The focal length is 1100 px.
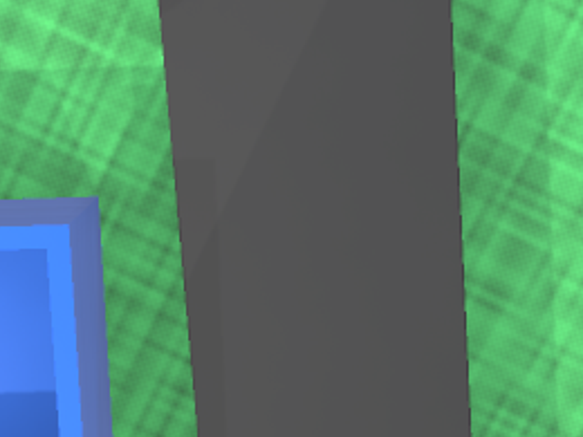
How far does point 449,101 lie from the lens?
0.361 m

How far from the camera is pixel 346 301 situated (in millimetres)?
370

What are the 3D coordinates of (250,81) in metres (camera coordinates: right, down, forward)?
(-0.013, -0.044, 0.358)

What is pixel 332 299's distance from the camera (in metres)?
0.369

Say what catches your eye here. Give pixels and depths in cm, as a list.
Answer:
- box (324, 240): 36.6 cm

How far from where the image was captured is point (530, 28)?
0.396 m

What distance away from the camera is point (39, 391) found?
0.407 meters

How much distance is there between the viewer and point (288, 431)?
1.233 ft

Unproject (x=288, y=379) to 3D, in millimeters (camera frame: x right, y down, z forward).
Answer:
(-1, 55, 373)

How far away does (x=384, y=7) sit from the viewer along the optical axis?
356 mm

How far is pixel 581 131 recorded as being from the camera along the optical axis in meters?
0.402
